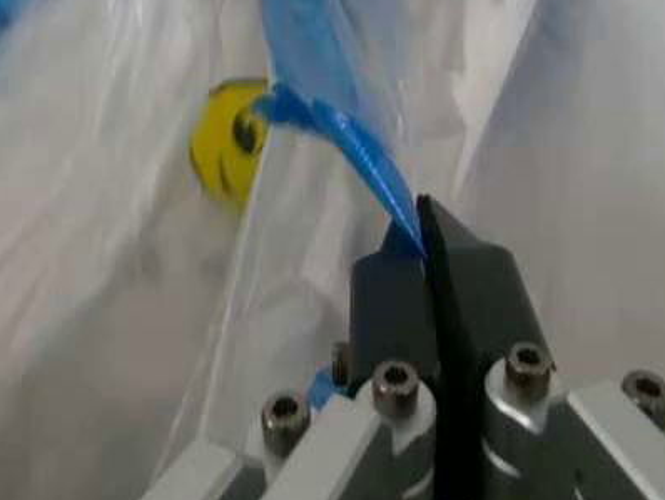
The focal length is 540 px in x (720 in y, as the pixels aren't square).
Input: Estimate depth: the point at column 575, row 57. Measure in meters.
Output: roughly 0.379 m
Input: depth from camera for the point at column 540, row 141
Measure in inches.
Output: roughly 15.8 in
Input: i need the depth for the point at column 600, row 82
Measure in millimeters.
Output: roughly 377 mm
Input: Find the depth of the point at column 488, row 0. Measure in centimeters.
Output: roughly 30.6 cm
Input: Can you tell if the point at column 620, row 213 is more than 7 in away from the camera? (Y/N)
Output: Y
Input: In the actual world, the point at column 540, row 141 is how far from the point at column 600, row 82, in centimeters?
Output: roughly 5.1 cm
